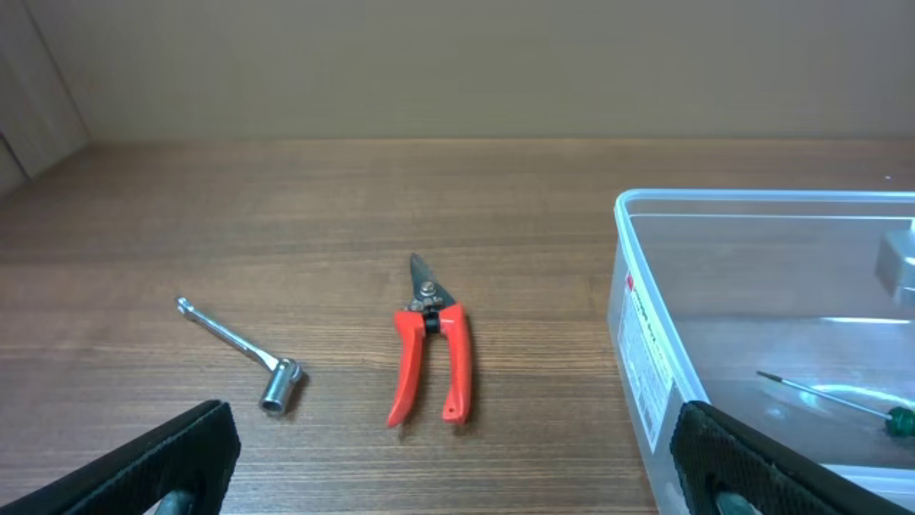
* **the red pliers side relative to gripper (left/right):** left
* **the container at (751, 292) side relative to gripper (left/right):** right
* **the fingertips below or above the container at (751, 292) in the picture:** below
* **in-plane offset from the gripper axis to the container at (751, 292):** 8.0 inches right, then 3.5 inches down
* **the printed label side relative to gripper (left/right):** right
